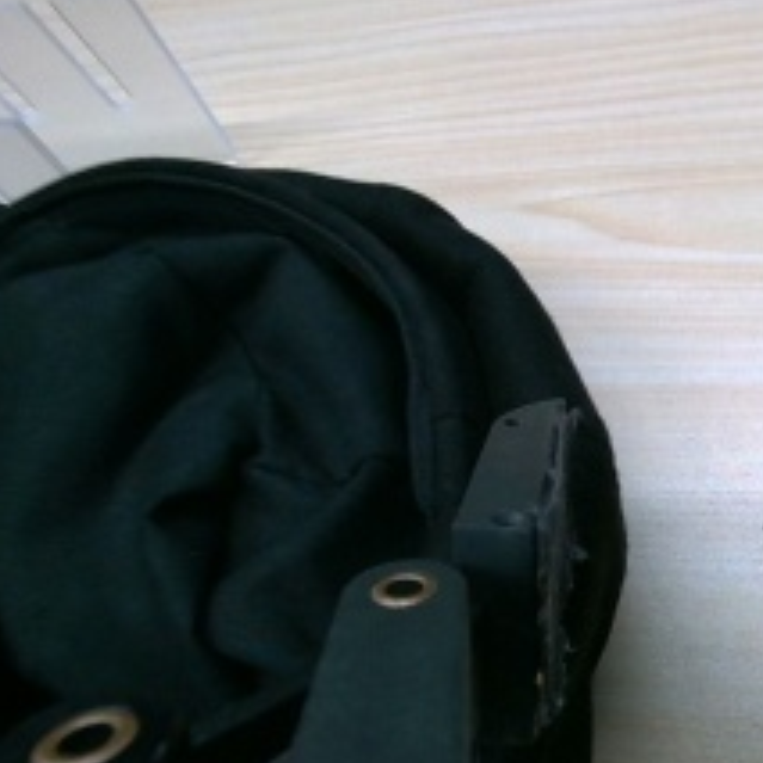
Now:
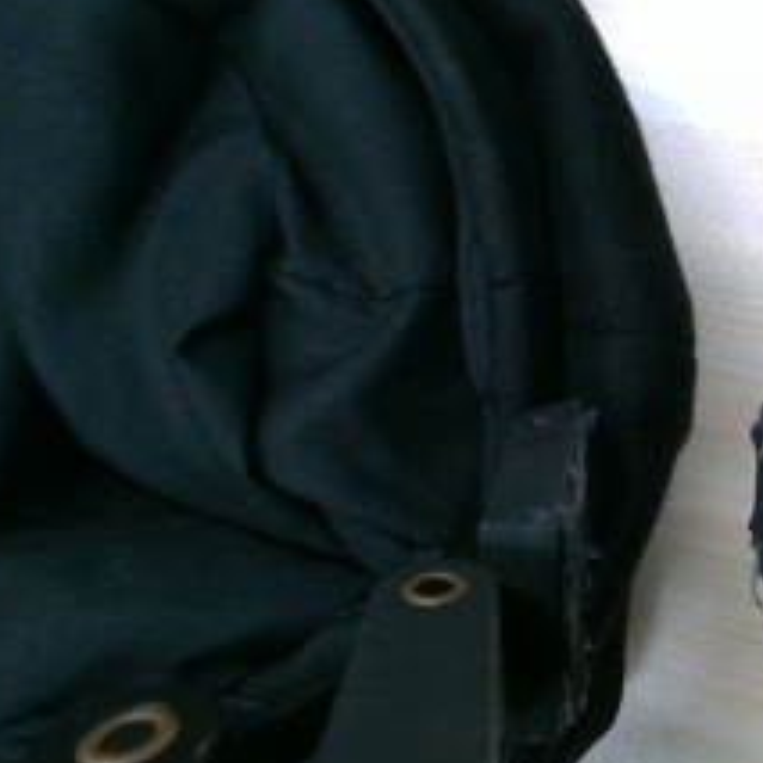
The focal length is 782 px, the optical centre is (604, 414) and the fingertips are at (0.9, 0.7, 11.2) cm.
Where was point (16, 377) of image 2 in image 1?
out of view
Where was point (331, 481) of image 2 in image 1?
[275, 643]
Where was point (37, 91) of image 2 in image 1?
[75, 349]
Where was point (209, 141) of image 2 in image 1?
[208, 382]
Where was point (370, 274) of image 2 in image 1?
[331, 462]
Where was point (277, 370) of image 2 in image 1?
[237, 549]
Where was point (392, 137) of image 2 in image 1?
[357, 352]
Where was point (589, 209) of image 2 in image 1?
[514, 359]
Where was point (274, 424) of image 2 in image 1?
[226, 587]
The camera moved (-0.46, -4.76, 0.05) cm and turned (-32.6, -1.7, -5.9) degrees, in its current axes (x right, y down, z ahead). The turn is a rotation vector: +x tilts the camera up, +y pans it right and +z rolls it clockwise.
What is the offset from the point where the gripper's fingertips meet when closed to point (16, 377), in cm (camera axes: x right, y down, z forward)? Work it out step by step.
In image 1: out of view, so can't triangulate
Depth by eye ≈ 12.0 cm
Right of the camera = (x - centre x) · depth / focal length = (16 - 604) · 12.0 / 782 = -9.0 cm
Down from the camera = (y - centre y) · depth / focal length = (377 - 414) · 12.0 / 782 = -0.6 cm
From the fingertips = (right, down, depth) - fingertips = (-9.0, -0.6, 12.0) - (0.9, 0.7, 11.2) = (-9.9, -1.3, 0.8) cm
If I closed now, would that point be between the fingertips? no
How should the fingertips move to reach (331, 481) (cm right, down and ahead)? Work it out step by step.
In image 1: (275, 643)
Lens distortion: small
Corrected for the turn = (275, 643) rotated by (32.6, 1.7, 5.9) degrees = (301, 152)
Shift in y = 152 - 481 = -329 px
Pixels from centre = 152 - 414 = -262 px
Depth = (focal length · move down - pixels from centre · move ahead) / shift = (782 · (-4.76) - (-262) · 0.05) / (-329) = (-3722.32 - (-13.1)) / (-329) = -3709.22 / (-329) = 11.3 cm
Right of the camera = (x - centre x) · depth / focal length = (331 - 604) · 11.3 / 782 = -3.9 cm
Down from the camera = (y - centre y) · depth / focal length = (481 - 414) · 11.3 / 782 = 1.0 cm
From the fingertips = (right, down, depth) - fingertips = (-3.9, 1.0, 11.3) - (0.9, 0.7, 11.2) = (-4.8, 0.3, 0.1) cm
If I closed now, would that point be between the fingertips? maybe
